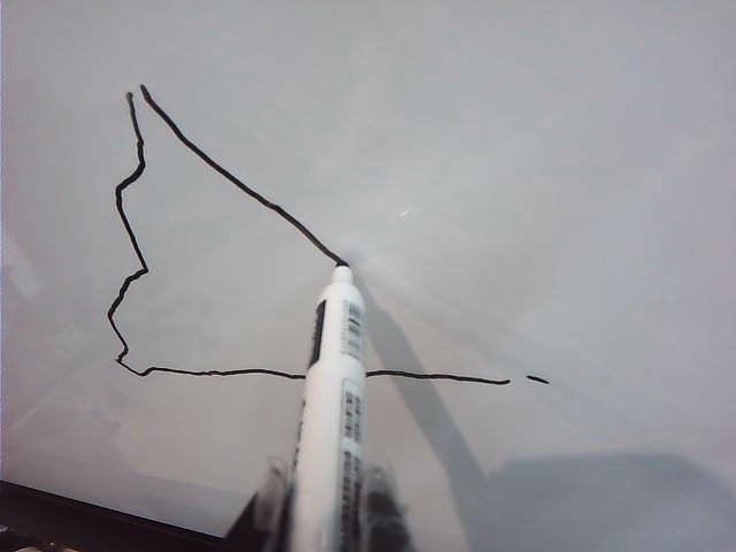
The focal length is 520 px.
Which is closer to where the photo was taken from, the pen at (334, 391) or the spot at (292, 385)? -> pen at (334, 391)
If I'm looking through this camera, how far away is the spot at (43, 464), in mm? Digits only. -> 475
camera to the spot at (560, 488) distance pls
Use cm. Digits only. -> 20.7
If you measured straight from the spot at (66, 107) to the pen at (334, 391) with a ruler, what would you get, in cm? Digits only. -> 16.1
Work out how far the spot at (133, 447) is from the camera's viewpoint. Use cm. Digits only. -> 36.2
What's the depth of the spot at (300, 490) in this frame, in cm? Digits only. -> 8.9
